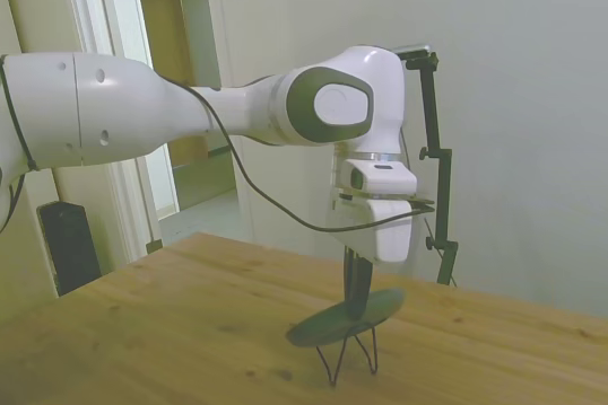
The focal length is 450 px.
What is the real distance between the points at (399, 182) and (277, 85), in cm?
17.9
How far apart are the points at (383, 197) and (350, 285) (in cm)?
14.8
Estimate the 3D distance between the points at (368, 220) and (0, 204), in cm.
37.9
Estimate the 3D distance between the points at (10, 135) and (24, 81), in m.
0.047
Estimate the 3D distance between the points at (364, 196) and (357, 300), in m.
0.152
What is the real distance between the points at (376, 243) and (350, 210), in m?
0.102
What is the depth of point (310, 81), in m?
0.487
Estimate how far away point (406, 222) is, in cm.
49.3
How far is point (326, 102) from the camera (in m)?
0.490
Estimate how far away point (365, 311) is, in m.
0.584
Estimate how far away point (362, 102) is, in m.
0.505
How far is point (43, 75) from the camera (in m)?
0.383
